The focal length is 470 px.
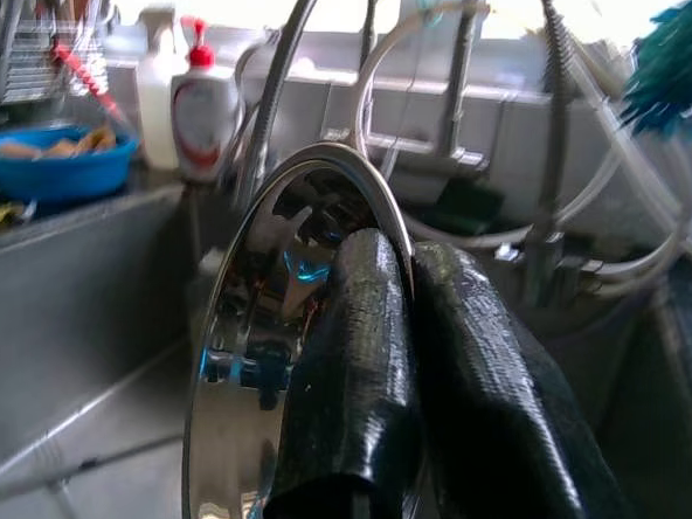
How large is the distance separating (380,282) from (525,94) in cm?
44.5

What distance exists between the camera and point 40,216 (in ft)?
1.503

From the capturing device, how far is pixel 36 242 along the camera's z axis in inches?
17.17

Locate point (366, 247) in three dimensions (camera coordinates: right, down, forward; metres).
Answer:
(0.004, -0.002, 0.084)

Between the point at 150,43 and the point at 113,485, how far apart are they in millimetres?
517

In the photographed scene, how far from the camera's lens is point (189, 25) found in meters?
0.551

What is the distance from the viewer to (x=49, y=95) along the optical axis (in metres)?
0.601

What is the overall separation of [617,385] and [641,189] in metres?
0.167

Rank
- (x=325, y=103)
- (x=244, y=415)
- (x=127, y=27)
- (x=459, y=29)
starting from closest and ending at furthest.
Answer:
(x=244, y=415)
(x=459, y=29)
(x=325, y=103)
(x=127, y=27)

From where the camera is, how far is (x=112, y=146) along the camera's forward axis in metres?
0.565

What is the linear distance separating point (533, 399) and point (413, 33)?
1.525 ft

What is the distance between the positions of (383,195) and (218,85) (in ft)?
1.645

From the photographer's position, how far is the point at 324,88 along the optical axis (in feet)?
1.757

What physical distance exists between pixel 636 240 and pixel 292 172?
14.65 inches

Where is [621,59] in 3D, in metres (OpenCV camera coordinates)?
(0.243, -0.177, 0.410)

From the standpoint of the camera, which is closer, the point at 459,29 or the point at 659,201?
the point at 659,201

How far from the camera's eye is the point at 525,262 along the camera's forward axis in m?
0.324

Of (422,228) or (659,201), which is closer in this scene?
(659,201)

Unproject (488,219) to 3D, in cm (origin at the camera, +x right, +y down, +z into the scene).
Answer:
(14.3, -4.1, 47.5)

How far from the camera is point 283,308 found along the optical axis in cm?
19.1

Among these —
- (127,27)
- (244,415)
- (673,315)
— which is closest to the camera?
(244,415)

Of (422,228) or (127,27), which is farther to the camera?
(127,27)

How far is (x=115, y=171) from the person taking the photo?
519 millimetres
